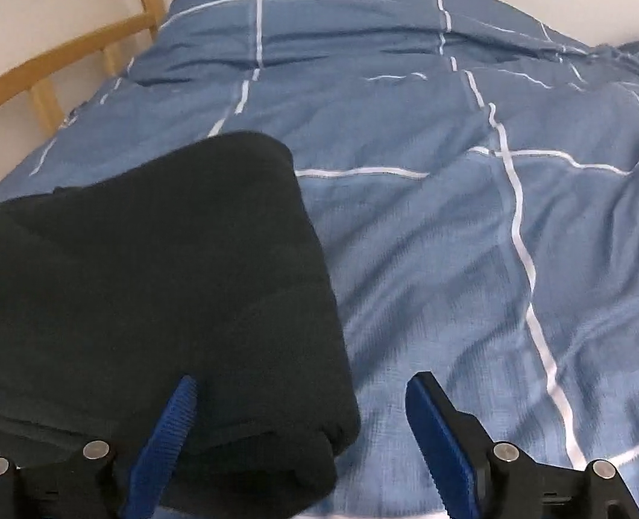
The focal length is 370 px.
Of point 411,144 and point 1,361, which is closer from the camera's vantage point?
point 1,361

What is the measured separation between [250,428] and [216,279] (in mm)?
62

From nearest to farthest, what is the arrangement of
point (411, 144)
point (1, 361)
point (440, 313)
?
point (1, 361) → point (440, 313) → point (411, 144)

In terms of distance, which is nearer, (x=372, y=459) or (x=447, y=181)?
(x=372, y=459)

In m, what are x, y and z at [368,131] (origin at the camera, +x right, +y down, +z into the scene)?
(0.052, -0.133, 0.369)

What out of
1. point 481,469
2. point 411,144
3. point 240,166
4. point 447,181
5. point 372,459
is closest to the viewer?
point 481,469

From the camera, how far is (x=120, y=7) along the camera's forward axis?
2.845 ft

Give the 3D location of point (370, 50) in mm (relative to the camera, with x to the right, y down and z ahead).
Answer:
(92, -362, 569)

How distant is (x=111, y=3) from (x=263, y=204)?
3.899 ft

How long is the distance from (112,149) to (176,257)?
38.1 cm

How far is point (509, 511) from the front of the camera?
0.053 m

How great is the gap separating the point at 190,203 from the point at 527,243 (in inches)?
9.69

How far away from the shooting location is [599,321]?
206 mm

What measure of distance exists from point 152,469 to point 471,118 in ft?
1.316

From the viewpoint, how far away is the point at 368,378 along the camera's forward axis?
0.189 metres

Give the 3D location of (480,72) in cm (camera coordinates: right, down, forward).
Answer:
(24.6, -28.5, 47.8)

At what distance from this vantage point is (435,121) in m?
0.363

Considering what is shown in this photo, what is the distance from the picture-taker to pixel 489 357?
204mm

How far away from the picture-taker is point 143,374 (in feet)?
0.370

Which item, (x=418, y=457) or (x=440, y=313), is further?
(x=440, y=313)

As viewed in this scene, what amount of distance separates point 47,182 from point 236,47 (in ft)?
1.270

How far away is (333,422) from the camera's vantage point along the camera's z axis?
10.6 centimetres

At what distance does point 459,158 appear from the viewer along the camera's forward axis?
31.2 centimetres
